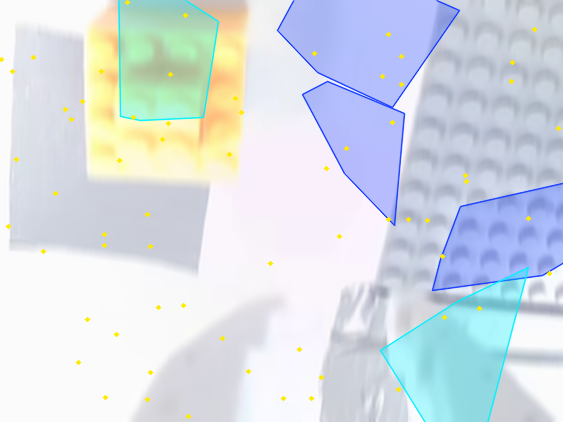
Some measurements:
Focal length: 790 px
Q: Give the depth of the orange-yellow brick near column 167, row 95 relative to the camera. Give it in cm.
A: 14.4 centimetres.
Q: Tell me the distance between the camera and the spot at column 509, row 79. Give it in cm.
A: Somewhere near 16.9 centimetres.
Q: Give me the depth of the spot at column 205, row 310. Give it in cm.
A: 20.2 centimetres, roughly.
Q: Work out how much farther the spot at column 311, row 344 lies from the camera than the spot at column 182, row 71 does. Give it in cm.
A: 5.6 centimetres.
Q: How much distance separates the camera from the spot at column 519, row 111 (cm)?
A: Estimated at 17.4 centimetres.
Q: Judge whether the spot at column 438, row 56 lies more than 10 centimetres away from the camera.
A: yes
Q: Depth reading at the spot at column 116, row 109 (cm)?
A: The camera is 14.7 centimetres from the spot at column 116, row 109.
